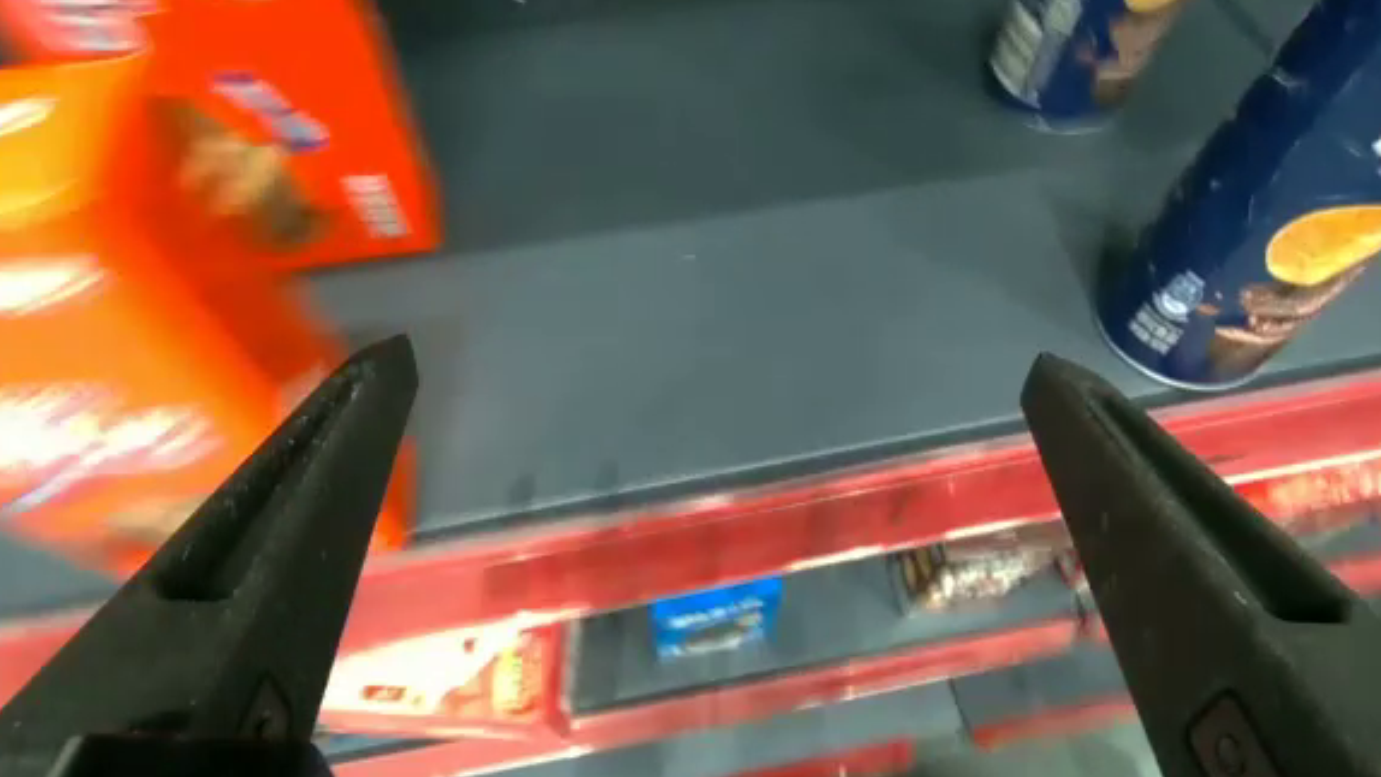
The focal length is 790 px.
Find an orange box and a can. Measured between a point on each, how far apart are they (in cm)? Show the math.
Orange box: pixel (109, 354), depth ≈ 17.1 cm
Can: pixel (1300, 188), depth ≈ 22.4 cm
Difference in the image plane ≈ 30.8 cm
Depth difference = 22.4 − 17.1 = 5.3 cm
Distance = √(difference in the image plane² + depth difference²) = √(30.8² + 5.3²) = 31.3 cm
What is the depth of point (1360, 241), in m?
0.229
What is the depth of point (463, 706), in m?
0.433
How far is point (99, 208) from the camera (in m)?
0.145
